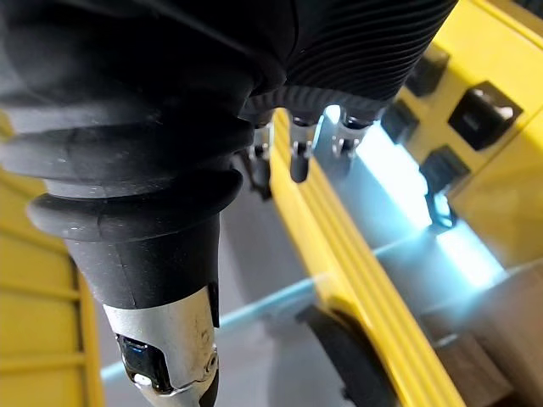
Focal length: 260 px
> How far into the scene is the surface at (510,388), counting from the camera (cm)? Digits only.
39.7
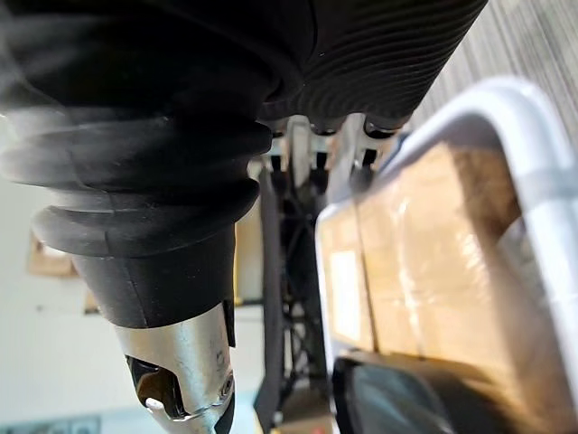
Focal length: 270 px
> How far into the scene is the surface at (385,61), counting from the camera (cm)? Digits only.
7.3
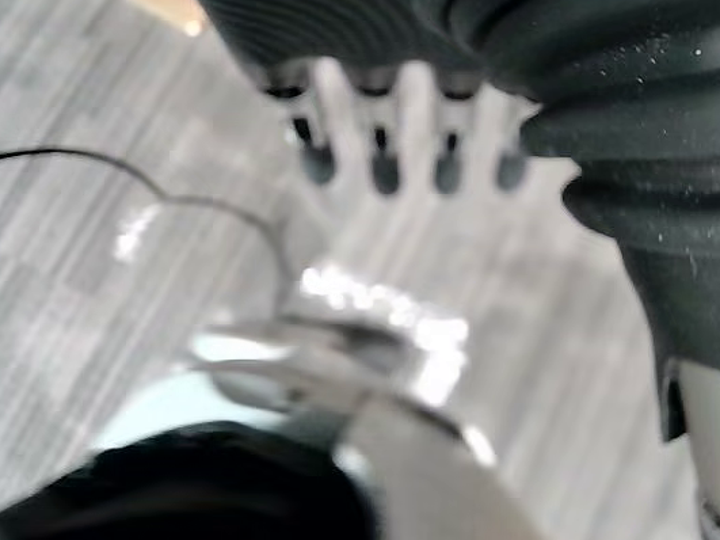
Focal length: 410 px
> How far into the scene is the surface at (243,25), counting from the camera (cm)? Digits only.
8.4
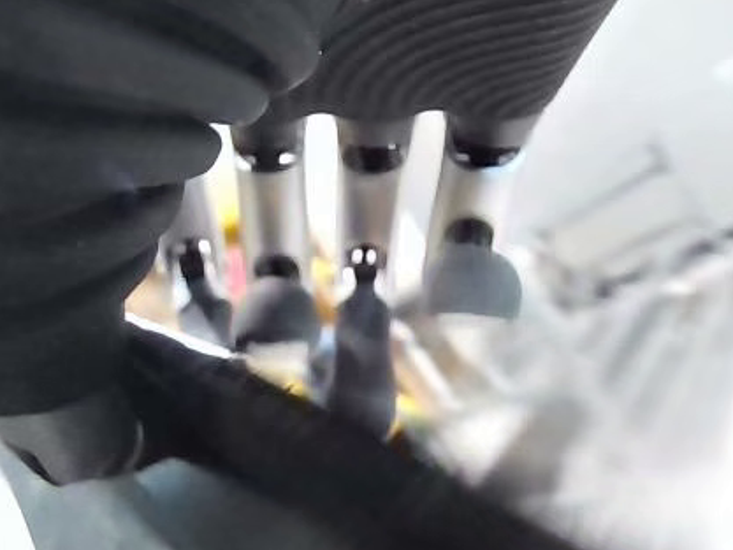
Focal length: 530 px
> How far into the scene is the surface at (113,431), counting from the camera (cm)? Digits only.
8.1
